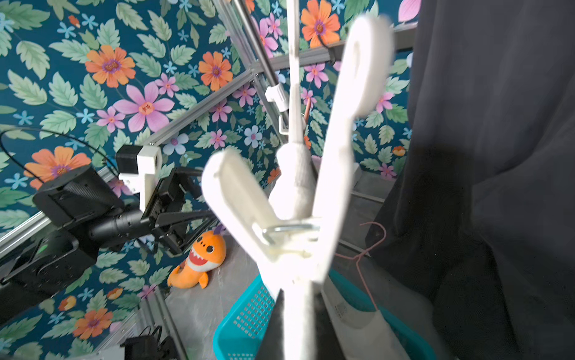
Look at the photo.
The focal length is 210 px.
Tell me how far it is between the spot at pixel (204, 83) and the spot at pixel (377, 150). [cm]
61
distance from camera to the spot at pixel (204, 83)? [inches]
29
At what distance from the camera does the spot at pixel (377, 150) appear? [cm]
64
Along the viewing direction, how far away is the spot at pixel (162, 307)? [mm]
704
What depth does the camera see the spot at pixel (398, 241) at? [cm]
46
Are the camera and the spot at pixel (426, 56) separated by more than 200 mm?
Yes.
